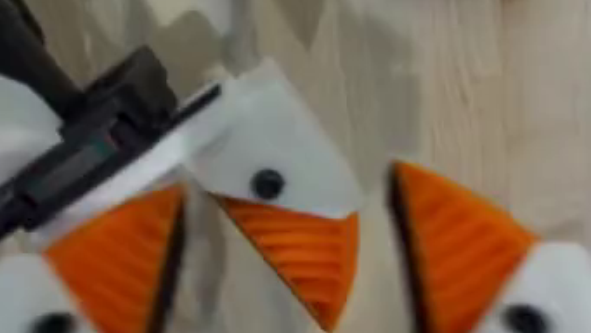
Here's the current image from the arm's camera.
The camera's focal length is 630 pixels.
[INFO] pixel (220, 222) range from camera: 15.8 in
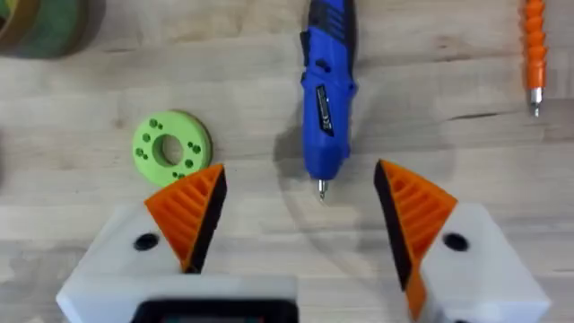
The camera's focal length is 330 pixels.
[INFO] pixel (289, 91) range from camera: 14.5 in
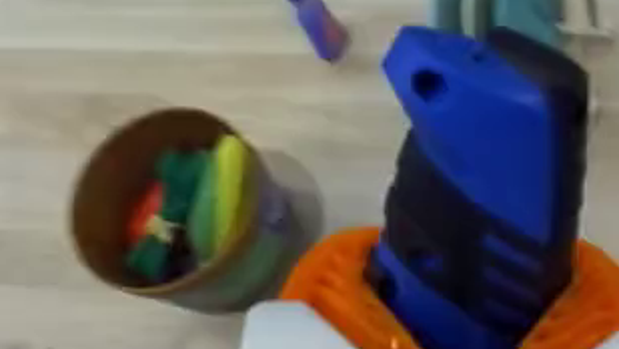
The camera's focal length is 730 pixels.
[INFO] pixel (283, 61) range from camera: 26.1 in
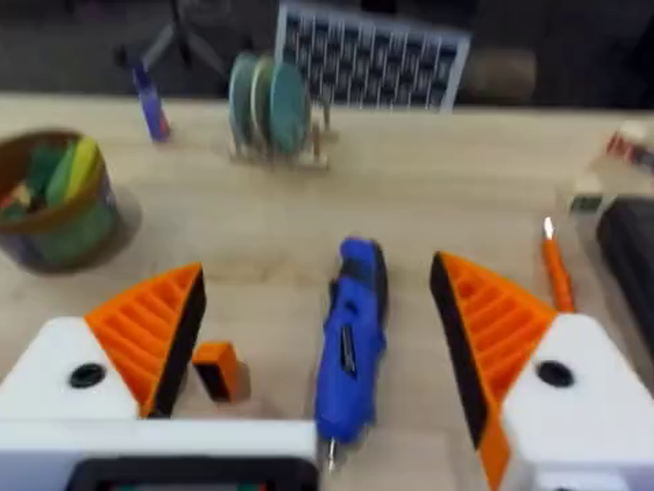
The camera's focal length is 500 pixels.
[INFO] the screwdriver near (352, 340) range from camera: 16.8 in
